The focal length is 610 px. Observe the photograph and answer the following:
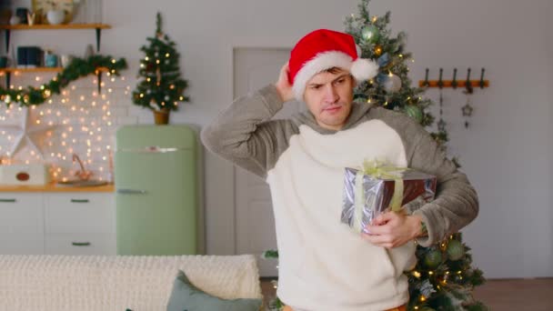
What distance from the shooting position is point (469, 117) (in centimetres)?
557

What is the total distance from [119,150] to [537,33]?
3.84 metres

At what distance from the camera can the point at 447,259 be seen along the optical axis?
2.90 meters

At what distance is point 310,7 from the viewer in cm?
545

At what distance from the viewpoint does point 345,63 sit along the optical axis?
164cm

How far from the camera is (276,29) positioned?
5.43m

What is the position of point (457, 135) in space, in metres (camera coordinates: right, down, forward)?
(1.65, -0.18, 5.59)

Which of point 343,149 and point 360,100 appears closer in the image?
point 343,149

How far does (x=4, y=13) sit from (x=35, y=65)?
552 millimetres

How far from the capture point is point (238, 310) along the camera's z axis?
2549 mm

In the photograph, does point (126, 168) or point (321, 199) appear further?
point (126, 168)

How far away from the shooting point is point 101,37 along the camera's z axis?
5.41m

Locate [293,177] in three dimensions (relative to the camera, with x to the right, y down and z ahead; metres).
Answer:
(0.04, 0.06, 1.64)

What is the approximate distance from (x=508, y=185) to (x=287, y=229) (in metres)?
4.54

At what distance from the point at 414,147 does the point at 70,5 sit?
452cm

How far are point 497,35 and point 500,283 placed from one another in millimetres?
2245

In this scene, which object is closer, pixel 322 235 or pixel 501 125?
pixel 322 235

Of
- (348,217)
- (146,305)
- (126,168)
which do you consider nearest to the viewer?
(348,217)

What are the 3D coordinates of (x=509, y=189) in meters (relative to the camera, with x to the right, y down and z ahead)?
(2.15, 0.31, 5.63)

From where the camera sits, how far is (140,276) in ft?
9.14

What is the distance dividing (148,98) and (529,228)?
3654 mm

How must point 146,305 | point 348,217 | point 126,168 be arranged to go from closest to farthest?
point 348,217
point 146,305
point 126,168

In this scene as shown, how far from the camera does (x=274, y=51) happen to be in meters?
5.54
